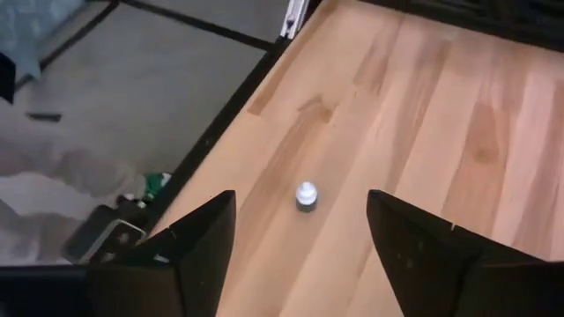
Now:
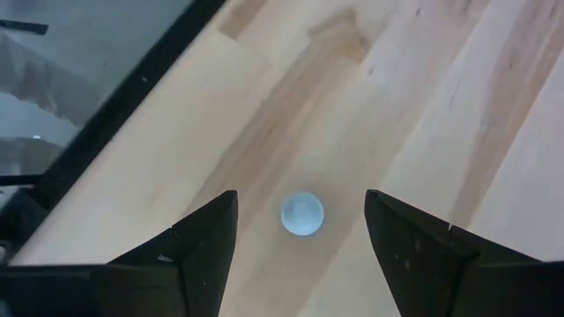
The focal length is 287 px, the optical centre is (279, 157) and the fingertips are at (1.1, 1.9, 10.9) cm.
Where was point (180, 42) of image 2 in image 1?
[226, 120]
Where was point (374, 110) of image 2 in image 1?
[338, 146]
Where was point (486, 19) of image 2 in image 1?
[389, 95]
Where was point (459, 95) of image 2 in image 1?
[380, 134]
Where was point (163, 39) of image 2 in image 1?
[214, 121]
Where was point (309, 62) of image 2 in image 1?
[300, 124]
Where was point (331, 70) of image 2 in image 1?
[313, 128]
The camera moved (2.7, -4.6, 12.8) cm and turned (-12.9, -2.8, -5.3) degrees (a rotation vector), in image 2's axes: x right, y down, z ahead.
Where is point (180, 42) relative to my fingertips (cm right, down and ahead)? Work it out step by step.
In image 1: (226, 120)
Lens distortion: small
With the camera's turn undone = (226, 120) rotated by (12.9, 2.8, 5.3) degrees = (245, 47)
Parallax in x = 245 - 180 = 65 px
Pixels from centre = 245 - 279 = -34 px
Depth = (focal length * move right - pixels from centre * move ahead) / parallax = (287 * 2.7 - (-34) * 12.8) / 65 = (774.9 - (-435.2)) / 65 = 1210.1 / 65 = 18.6 cm
Right of the camera = (x - centre x) * depth / focal length = (180 - 279) * 18.6 / 287 = -6.4 cm
Down from the camera = (y - centre y) * depth / focal length = (42 - 157) * 18.6 / 287 = -7.5 cm
Offset = (right, down, depth) - fingertips = (-6.4, -7.5, 18.6) - (1.1, 1.9, 10.9) = (-7.5, -9.4, 7.7) cm
Between the fingers? no
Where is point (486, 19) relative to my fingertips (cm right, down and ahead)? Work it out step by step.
In image 1: (389, 95)
Lens distortion: small
With the camera's turn undone = (389, 95) rotated by (12.9, 2.8, 5.3) degrees = (424, 33)
Parallax in x = 424 - 486 = -62 px
Pixels from centre = 424 - 279 = 145 px
Depth = (focal length * move right - pixels from centre * move ahead) / parallax = (287 * 2.7 - 145 * 12.8) / (-62) = (774.9 - 1856) / (-62) = -1081.1 / (-62) = 17.4 cm
Right of the camera ≈ 12.7 cm
Down from the camera ≈ -8.5 cm
Offset = (right, down, depth) - fingertips = (12.7, -8.5, 17.4) - (1.1, 1.9, 10.9) = (11.6, -10.4, 6.5) cm
Between the fingers? no
